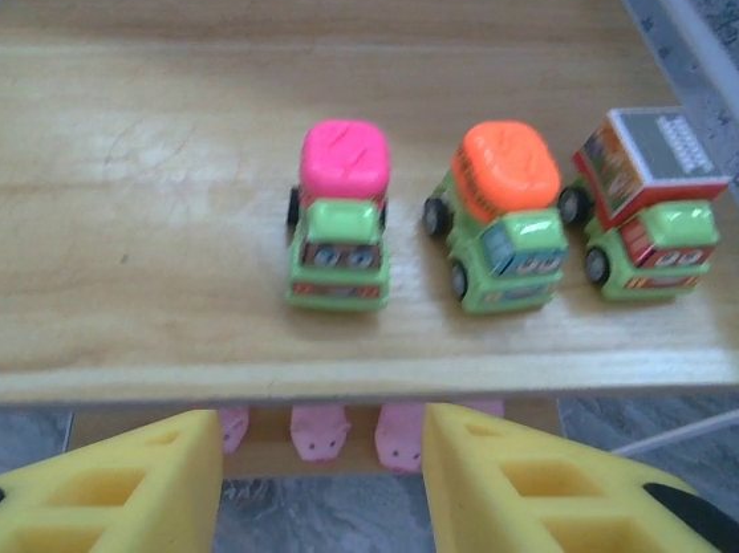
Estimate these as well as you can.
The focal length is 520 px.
Imagine a barrier running down the right edge of the frame. Which would be nearer to it sideways, the orange-topped truck located at x=492, y=211 or the small truck located at x=649, y=181?
Answer:
The small truck
Reading this photo left to right like a line of text, which comes first, the small truck located at x=649, y=181 or the orange-topped truck located at x=492, y=211?
Answer:
The orange-topped truck
Suppose the image were accidentally flipped top-to-bottom. On which side of centre would the top board located at x=89, y=238 then be, left or right?
Answer:
Left
